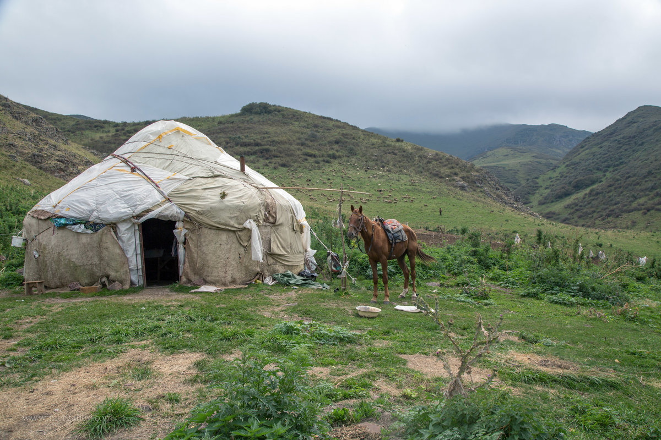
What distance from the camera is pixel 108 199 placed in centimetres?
911

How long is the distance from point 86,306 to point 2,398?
3956 millimetres

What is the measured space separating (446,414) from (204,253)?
815 cm

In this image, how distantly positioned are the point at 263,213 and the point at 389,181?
2717 cm

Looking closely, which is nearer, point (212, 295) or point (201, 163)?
point (212, 295)

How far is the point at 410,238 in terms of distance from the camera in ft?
30.8

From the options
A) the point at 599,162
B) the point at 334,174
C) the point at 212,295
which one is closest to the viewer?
the point at 212,295

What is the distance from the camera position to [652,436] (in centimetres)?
302

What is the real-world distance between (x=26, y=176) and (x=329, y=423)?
24.3 metres

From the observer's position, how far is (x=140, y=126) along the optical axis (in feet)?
158

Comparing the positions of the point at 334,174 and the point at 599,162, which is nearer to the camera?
the point at 334,174

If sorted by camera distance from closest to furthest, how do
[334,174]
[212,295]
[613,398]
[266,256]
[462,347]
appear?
[613,398] < [462,347] < [212,295] < [266,256] < [334,174]

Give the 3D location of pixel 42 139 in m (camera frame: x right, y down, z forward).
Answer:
(-20.84, -5.79, 26.41)

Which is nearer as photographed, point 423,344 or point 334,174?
point 423,344

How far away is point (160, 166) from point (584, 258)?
14.5 m

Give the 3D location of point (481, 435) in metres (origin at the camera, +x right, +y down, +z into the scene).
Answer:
(1.00, 1.43, 2.42)

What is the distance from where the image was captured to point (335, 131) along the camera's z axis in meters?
51.2

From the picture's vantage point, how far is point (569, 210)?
175ft

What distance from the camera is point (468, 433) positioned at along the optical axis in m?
2.48

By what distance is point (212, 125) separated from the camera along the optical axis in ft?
172

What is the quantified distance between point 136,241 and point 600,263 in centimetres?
1551

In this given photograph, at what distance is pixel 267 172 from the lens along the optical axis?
34.8 metres

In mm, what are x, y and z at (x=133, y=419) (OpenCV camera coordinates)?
(-1799, 1824, 3328)
